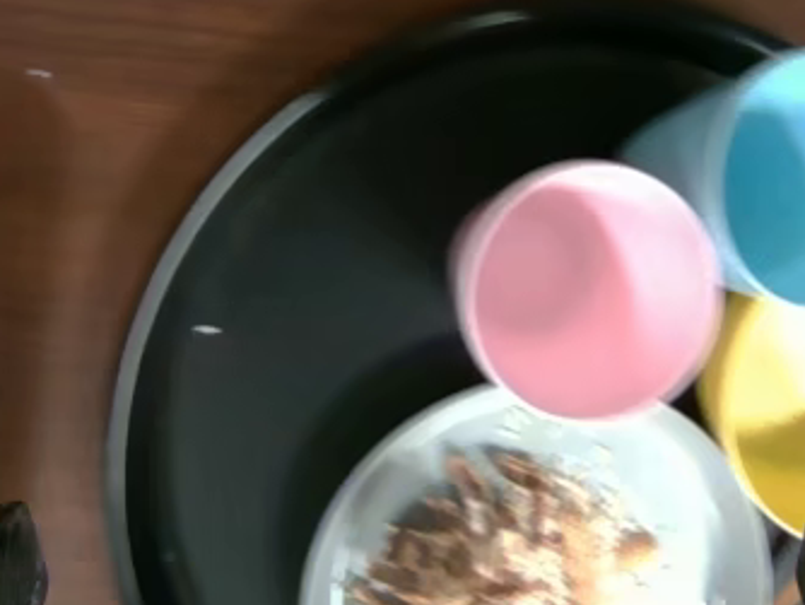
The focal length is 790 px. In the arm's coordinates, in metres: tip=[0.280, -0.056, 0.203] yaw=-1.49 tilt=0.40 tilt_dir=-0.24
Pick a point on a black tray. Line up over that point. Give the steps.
Black tray: at (295, 345)
Where the gripper would land: (354, 309)
Offset right in the image ≈ -0.023 m
Offset up in the image ≈ -0.014 m
Image right, in the arm's axes = (cos(yaw), sin(yaw)) = (cos(-1.49), sin(-1.49)) = (0.081, -0.997)
Image up, in the arm's axes = (-sin(yaw), cos(yaw)) = (0.997, 0.081)
Move = offset right × image right + offset up × image up = -0.023 × (0.081, -0.997) + (-0.014) × (0.997, 0.081) = (-0.016, 0.022) m
Target = tip + move = (0.280, -0.056) + (-0.016, 0.022) = (0.264, -0.034) m
Length of the move = √((-0.016)² + 0.022²) = 0.027 m
Lined up to begin with (within 0.02 m)? 0.027 ≥ 0.02, so no
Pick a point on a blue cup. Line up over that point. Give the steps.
Blue cup: at (794, 153)
Where the gripper would land: (354, 309)
Offset right in the image ≈ 0.144 m
Offset up in the image ≈ 0.060 m
Image right, in the arm's axes = (cos(yaw), sin(yaw)) = (cos(-1.49), sin(-1.49)) = (0.081, -0.997)
Image up, in the arm's axes = (-sin(yaw), cos(yaw)) = (0.997, 0.081)
Move = offset right × image right + offset up × image up = 0.144 × (0.081, -0.997) + 0.060 × (0.997, 0.081) = (0.071, -0.139) m
Target = tip + move = (0.280, -0.056) + (0.071, -0.139) = (0.351, -0.195) m
Length of the move = √(0.071² + (-0.139)²) = 0.156 m
Lined up to begin with (within 0.02 m)? 0.156 ≥ 0.02, so no
